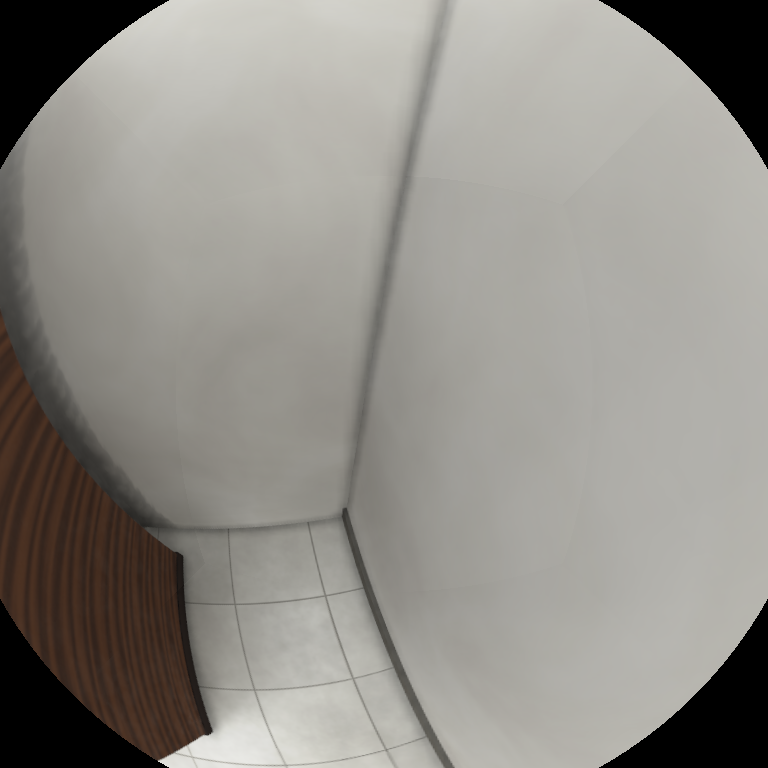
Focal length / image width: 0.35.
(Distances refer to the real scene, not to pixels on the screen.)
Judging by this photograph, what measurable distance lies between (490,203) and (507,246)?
50 millimetres

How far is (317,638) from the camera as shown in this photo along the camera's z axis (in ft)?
1.791

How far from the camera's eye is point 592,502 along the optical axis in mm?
122

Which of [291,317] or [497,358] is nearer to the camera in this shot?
[497,358]

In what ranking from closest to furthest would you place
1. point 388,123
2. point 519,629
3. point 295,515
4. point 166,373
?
point 519,629
point 388,123
point 166,373
point 295,515

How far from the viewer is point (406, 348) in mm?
370

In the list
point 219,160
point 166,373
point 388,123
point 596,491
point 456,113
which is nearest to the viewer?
point 596,491

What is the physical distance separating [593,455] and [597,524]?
0.048m

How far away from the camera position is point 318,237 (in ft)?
1.129

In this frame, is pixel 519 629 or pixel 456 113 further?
pixel 456 113

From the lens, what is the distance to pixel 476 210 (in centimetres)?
20.4

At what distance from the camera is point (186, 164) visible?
0.651 feet

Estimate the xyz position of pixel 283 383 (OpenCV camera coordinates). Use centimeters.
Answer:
(-19.4, -0.1, 48.6)

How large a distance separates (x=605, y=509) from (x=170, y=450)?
29.83 inches

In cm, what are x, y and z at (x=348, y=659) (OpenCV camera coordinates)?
(-11.1, 86.3, 50.2)

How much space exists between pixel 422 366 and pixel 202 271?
35.4cm

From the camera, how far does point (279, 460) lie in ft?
2.038

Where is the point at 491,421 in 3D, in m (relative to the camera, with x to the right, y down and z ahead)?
(0.095, 0.033, 0.219)

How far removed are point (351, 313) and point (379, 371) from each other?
0.115 m

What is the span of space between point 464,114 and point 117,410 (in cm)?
78.3

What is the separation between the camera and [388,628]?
0.552 metres

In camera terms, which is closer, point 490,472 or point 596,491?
point 596,491

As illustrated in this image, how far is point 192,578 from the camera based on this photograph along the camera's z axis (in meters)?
0.576
